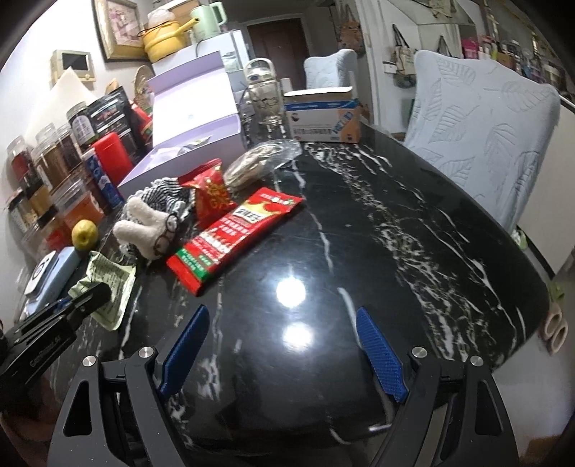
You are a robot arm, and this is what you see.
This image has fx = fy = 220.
(1) Check: the point at (438,343) nearer than 0.2 m to camera?
Solution: Yes
(2) At what distance from the camera does the point at (429,224) appear?
Solution: 0.163 m
(3) Which is closer to where the photo was taken from, the point at (445,313) or the point at (105,264)?
Solution: The point at (445,313)
(4) What is the distance between the camera and the point at (312,89)?
Solution: 0.287 m
(5) How far does the camera sit from the point at (348,408)?
Solution: 0.088 m
(6) What is the distance between the camera and the point at (238,383)?
Solution: 0.109 m
(7) How much is the distance from the point at (348,408) to the point at (312,89)?
Solution: 0.386 m
